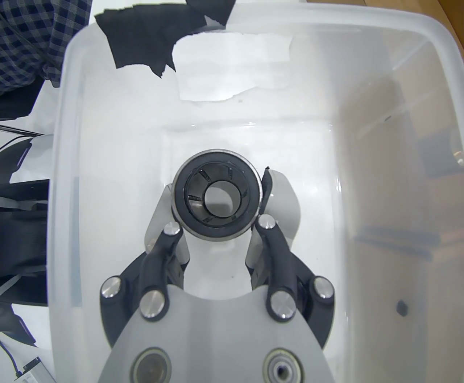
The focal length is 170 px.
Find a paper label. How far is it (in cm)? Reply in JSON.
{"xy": [232, 69], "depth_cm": 10.8}
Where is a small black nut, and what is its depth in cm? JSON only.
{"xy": [401, 307], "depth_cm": 10.2}
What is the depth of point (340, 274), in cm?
15.0
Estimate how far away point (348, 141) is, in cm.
15.2
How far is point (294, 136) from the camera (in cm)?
16.7
